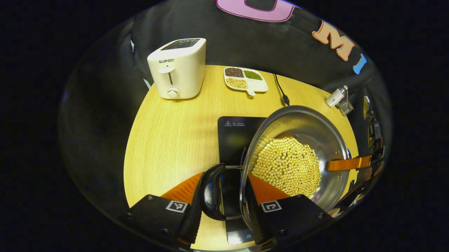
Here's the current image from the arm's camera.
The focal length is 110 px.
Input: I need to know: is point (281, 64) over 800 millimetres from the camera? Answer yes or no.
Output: No
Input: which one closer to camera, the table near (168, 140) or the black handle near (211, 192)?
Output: black handle
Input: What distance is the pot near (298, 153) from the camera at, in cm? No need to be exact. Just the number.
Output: 19
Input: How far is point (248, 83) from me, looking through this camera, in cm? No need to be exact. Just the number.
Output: 35
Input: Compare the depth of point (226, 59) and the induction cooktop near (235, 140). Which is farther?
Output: point (226, 59)
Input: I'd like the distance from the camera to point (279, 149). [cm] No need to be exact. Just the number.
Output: 19
